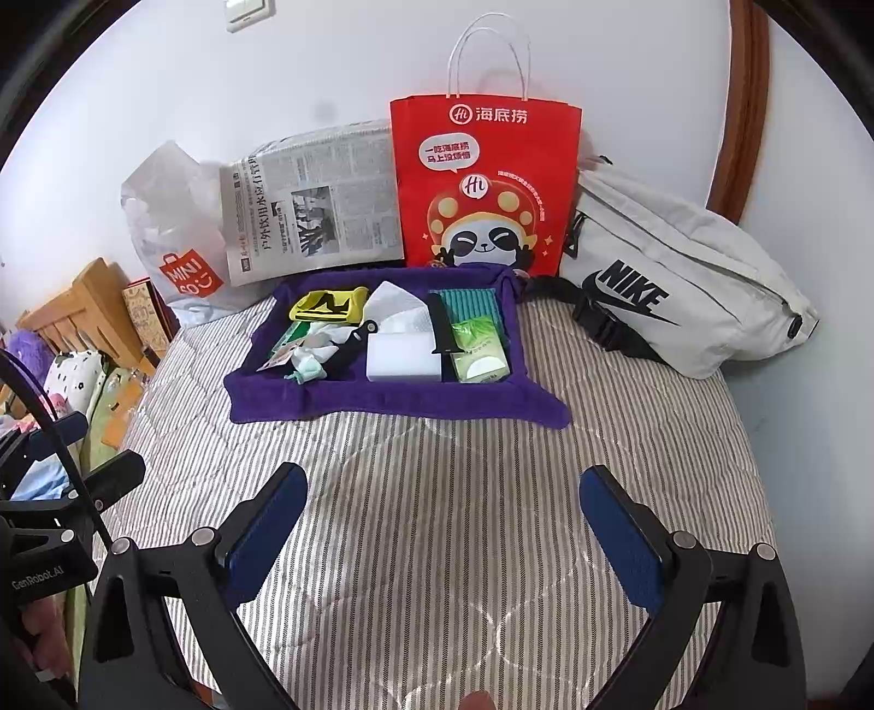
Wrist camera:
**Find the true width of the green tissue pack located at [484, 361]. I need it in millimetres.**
I'd say 55 millimetres.

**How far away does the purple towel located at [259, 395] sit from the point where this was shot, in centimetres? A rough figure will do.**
It's about 35 centimetres away.

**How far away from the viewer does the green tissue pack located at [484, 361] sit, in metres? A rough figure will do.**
Maybe 0.36 metres.

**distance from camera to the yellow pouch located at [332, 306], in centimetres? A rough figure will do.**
It's about 42 centimetres away.

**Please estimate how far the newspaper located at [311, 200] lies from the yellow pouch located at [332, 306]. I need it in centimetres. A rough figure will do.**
About 16 centimetres.

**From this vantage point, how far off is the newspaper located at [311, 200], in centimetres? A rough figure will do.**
Close to 40 centimetres.

